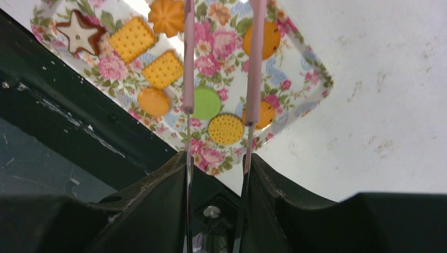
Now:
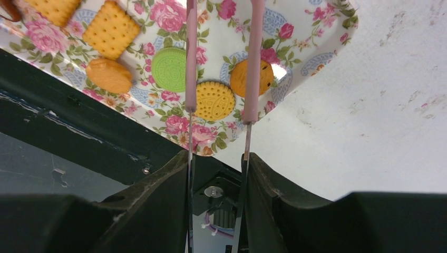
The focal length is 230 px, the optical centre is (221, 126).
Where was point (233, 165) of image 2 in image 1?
[233, 187]
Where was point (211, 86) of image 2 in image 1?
[228, 117]
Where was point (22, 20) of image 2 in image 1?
[99, 55]
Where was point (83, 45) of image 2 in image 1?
[137, 77]
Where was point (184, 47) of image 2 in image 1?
[213, 87]
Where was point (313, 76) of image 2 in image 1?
[303, 118]
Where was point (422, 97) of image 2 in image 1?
[377, 141]
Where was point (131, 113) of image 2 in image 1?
[160, 133]
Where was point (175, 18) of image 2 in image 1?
[211, 67]
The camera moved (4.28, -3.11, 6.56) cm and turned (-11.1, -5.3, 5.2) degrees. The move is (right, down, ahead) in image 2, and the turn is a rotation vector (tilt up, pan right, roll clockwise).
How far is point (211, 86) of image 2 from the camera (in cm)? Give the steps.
Same point in image 1: (228, 117)
Lens distortion: small
Without the rotation = (228, 117) rotated by (11.1, 5.3, -5.2) degrees = (247, 70)
Shift in x = 247 - 211 = 36 px
Pixels from centre = 247 - 221 = 26 px
Depth = (focal length · move right - pixels from centre · move ahead) / shift = (230 · 4.28 - 26 · 6.56) / 36 = (984.4 - 170.56) / 36 = 813.84 / 36 = 22.6 cm
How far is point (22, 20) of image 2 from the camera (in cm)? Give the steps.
Same point in image 1: (99, 55)
Lens distortion: small
Without the rotation = (99, 55) rotated by (11.1, 5.3, -5.2) degrees = (109, 18)
Shift in x = 109 - 22 = 87 px
Pixels from centre = 109 - 221 = -112 px
Depth = (focal length · move right - pixels from centre · move ahead) / shift = (230 · 4.28 - (-112) · 6.56) / 87 = (984.4 - (-734.72)) / 87 = 1719.12 / 87 = 19.8 cm
